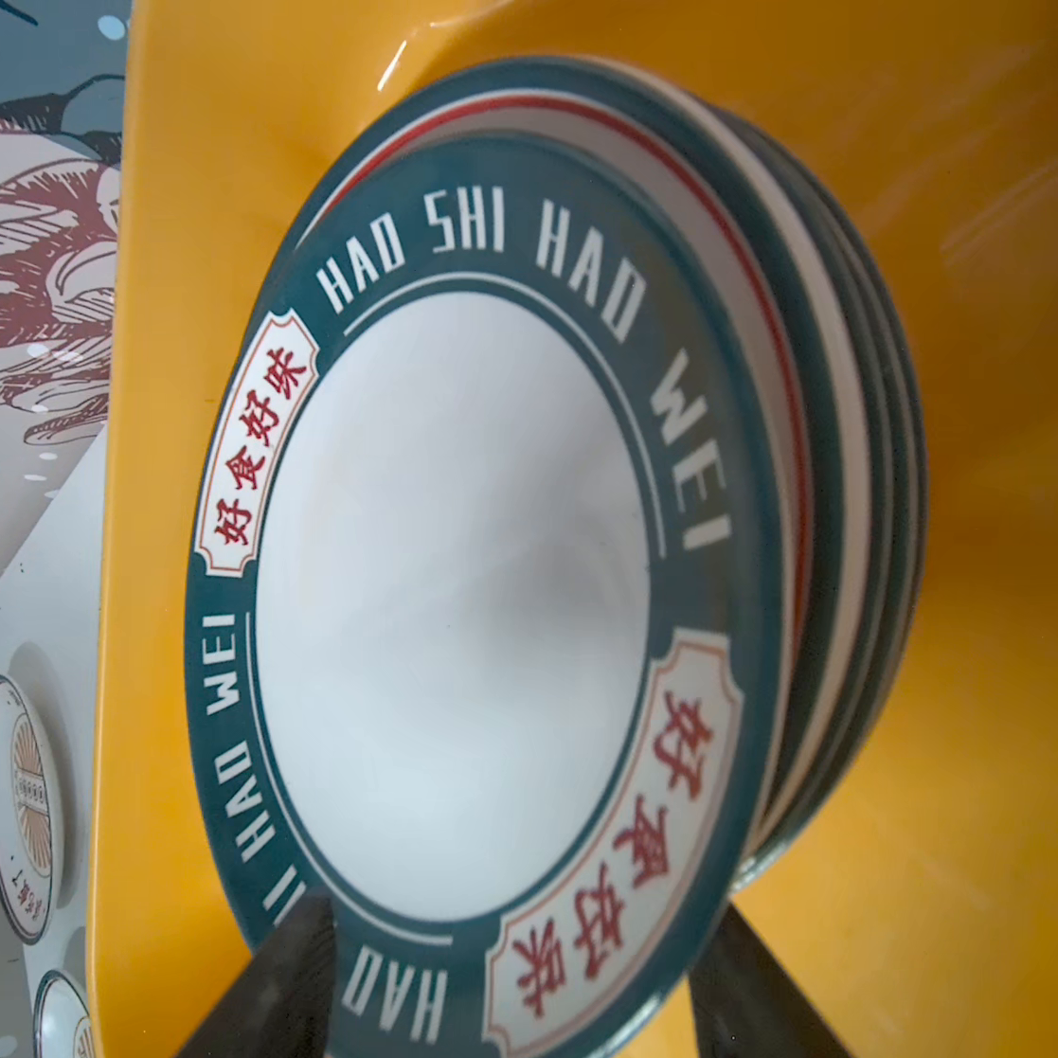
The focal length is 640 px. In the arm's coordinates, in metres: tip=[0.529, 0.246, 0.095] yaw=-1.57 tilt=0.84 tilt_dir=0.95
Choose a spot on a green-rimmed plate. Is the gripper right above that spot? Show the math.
Green-rimmed plate: pixel (451, 609)
Going straight down, the gripper lands at: (540, 900)
Error right in the picture ~ -0.034 m
Error up in the picture ~ 0.040 m
Picture right, in the arm's axes = (cos(yaw), sin(yaw)) = (cos(-1.57), sin(-1.57)) = (0.001, -1.000)
Picture up, in the arm's axes = (-sin(yaw), cos(yaw)) = (1.000, 0.001)
Move = error right * picture right + error up * picture up = -0.034 * (0.001, -1.000) + 0.040 * (1.000, 0.001) = (0.040, 0.034) m
Goal = tip + move = (0.529, 0.246) + (0.040, 0.034) = (0.569, 0.280) m
Length of the move = sqrt(0.040**2 + 0.034**2) = 0.052 m
Lined up (within 0.02 m)? 0.052 >= 0.02, so no
